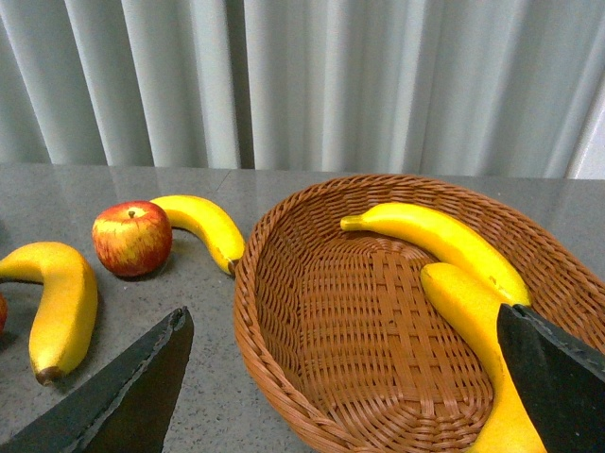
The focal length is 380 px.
Input: For the brown wicker basket at pixel x=352, y=356 to reach the apple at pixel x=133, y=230, which vertical direction in the image does it need to move?
Options: up | down
Output: up
Input: Would moving the gripper left take it toward the apple?
Options: Yes | No
Output: Yes
Input: To reach the brown wicker basket at pixel x=352, y=356, does the apple need to go left or right, judging by the image?
Options: right | left
Output: right
Input: After a forward step of 10 centimetres, would the gripper's fingertips sit beyond the apple?
Options: Yes | No
Output: No
